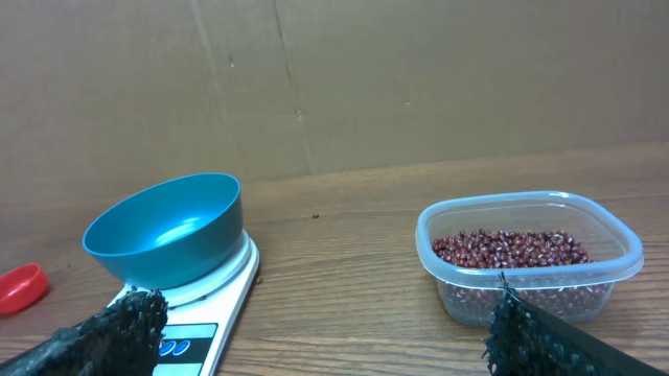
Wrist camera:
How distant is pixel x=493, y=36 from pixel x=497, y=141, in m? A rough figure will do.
approx 0.17 m
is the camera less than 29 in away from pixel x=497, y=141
yes
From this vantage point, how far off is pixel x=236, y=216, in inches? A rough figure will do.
Its depth is about 14 in.
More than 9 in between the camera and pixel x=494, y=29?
yes
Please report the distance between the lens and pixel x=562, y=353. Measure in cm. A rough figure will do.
7 cm from the camera.
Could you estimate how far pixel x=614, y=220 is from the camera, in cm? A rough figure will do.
Looks like 27 cm.
